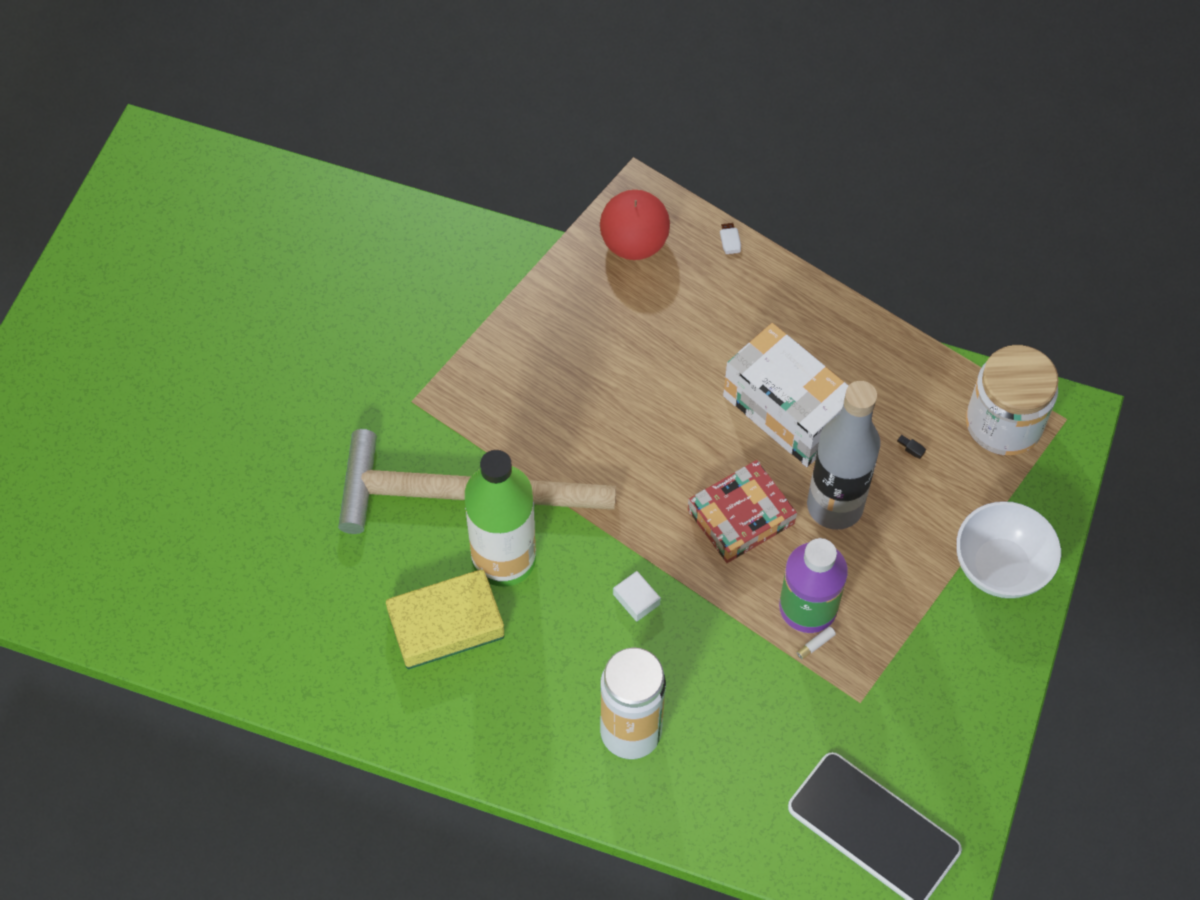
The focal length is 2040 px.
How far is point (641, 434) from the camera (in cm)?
218.5
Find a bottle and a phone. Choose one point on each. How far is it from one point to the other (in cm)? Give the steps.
Bottle: pixel (501, 520), depth: about 197.1 cm
Phone: pixel (874, 828), depth: about 197.1 cm
Gap across the image: about 46.7 cm
Depth gap = 197.1 - 197.1 = 0.0 cm
Distance = sqrt(gap across the image^2 + depth gap^2) = sqrt(46.7^2 + 0.0^2) = 46.7 cm
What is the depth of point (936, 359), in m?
2.23
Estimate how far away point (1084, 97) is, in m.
3.22
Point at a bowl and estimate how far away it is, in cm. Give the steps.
Position in the image: (1008, 549)
Edge pixels: (957, 550), (1059, 550)
Apparent span = 1059 - 957 = 102 px
True span: about 10.3 cm
Depth = focal length * true span / apparent span = 2040 * 10.3 / 102 = 206.0 cm
